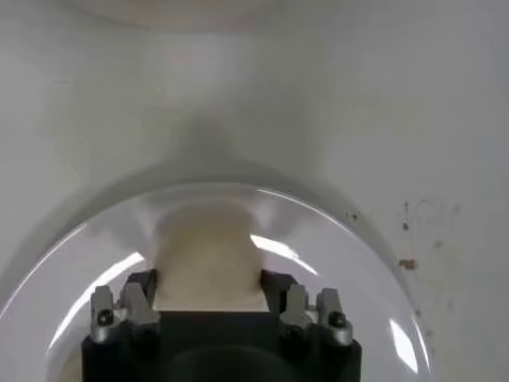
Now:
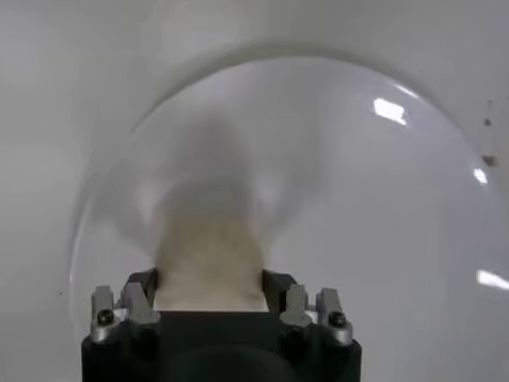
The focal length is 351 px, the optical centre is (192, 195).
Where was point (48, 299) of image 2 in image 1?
out of view
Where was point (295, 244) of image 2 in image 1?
hidden
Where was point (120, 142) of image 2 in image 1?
[26, 261]
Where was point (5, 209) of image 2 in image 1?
out of view
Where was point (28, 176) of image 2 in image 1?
out of view
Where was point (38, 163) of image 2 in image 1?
out of view
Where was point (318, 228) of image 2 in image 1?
hidden
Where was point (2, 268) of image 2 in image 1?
out of view
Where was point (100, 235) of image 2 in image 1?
out of view
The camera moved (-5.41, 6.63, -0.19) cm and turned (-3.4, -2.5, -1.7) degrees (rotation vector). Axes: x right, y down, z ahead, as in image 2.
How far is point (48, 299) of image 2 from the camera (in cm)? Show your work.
In image 1: out of view, so can't triangulate
Depth ≈ 25.1 cm
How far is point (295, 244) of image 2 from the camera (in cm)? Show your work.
In image 1: hidden, so can't triangulate
Depth ≈ 25.8 cm
